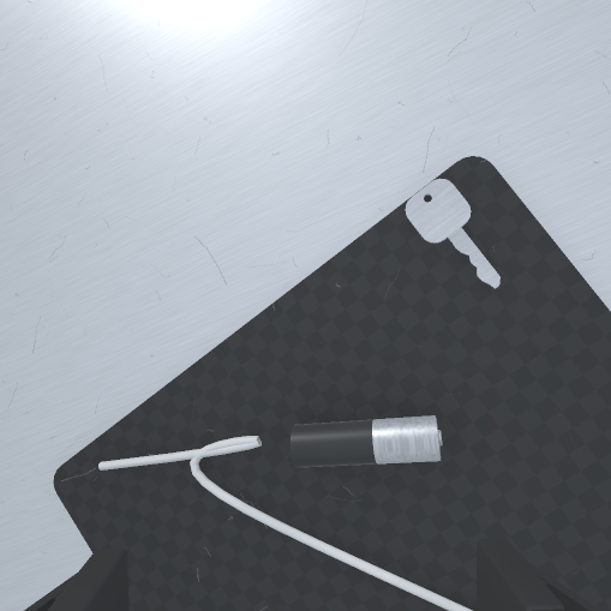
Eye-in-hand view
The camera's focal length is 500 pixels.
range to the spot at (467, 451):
24.2 centimeters
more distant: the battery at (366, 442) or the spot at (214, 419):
the spot at (214, 419)
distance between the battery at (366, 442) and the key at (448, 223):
11.1 centimeters
